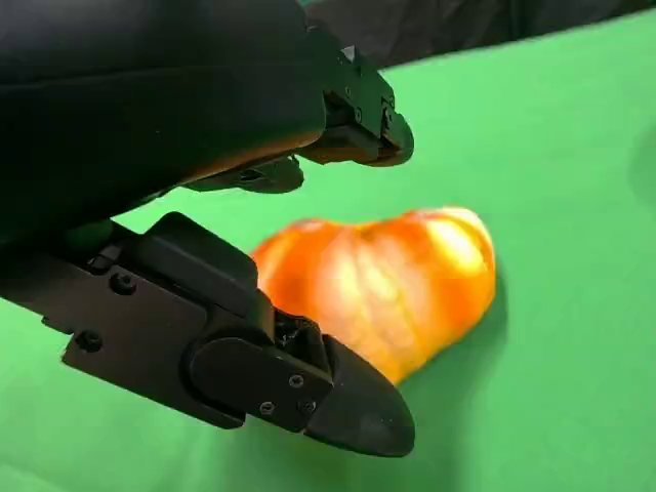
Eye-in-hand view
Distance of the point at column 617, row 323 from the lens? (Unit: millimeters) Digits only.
144
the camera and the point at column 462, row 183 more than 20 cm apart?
yes
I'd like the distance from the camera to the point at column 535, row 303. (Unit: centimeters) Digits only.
16.2
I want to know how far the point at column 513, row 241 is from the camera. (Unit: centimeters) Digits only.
19.7
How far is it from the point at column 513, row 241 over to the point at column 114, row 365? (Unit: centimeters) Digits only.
17.8
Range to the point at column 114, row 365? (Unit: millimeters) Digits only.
79
